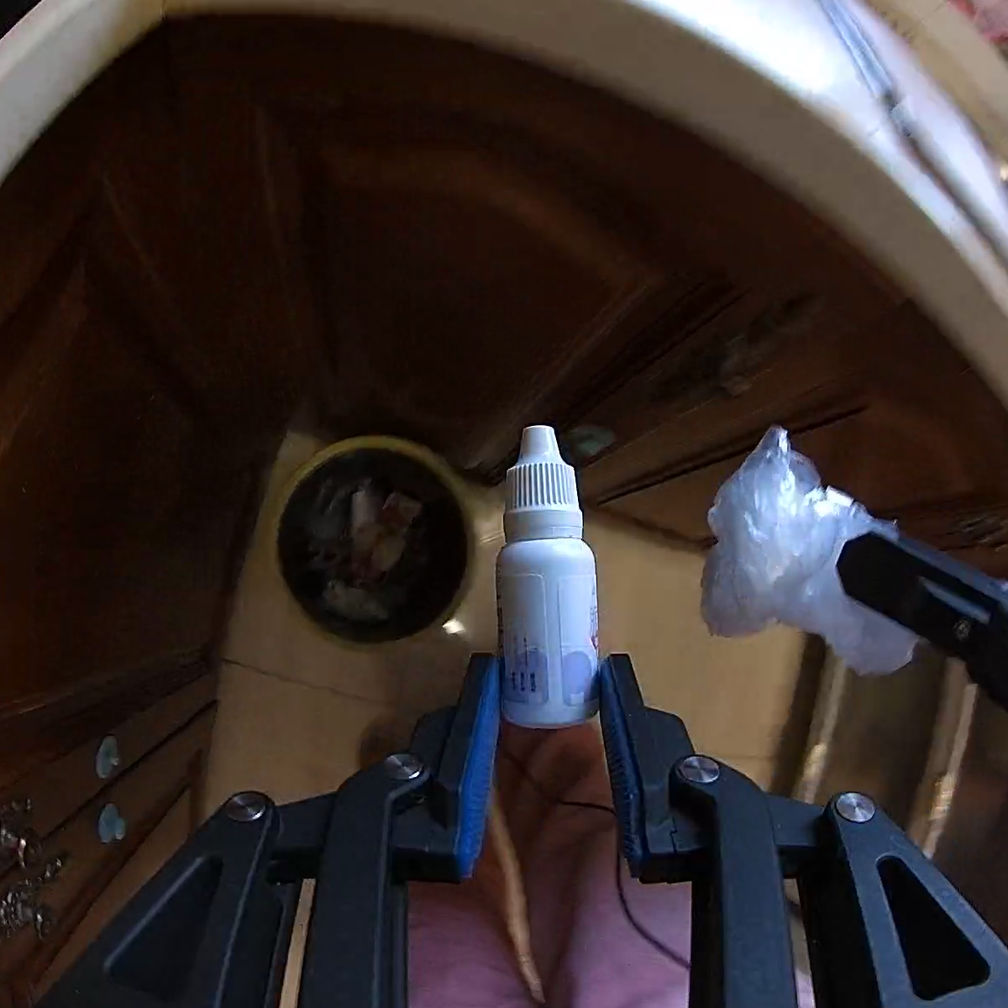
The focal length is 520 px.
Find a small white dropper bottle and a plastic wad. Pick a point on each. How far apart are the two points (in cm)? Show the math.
Small white dropper bottle: at (548, 584), depth ≈ 11.5 cm
Plastic wad: at (782, 550), depth ≈ 11.0 cm
Gap across the image ≈ 5.4 cm
Depth gap = 11.5 − 11.0 = 0.5 cm
Total distance = √(gap across the image² + depth gap²) = √(5.4² + 0.5²) = 5.4 cm
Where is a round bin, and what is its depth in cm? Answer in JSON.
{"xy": [372, 550], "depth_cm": 67.3}
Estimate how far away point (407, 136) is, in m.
0.163
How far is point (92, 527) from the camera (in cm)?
22.8
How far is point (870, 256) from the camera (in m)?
0.160
